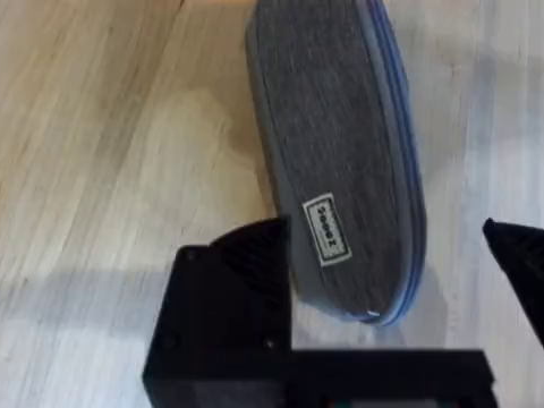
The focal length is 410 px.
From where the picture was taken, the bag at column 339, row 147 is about 21.3cm away.
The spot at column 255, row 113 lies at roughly 28.2cm from the camera.
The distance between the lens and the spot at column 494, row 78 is 34.1cm.
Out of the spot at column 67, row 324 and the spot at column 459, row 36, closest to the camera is the spot at column 67, row 324.
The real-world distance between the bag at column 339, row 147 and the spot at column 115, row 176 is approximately 13.4cm.
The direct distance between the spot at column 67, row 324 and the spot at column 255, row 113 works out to 16.8cm.
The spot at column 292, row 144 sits 23.3cm from the camera.
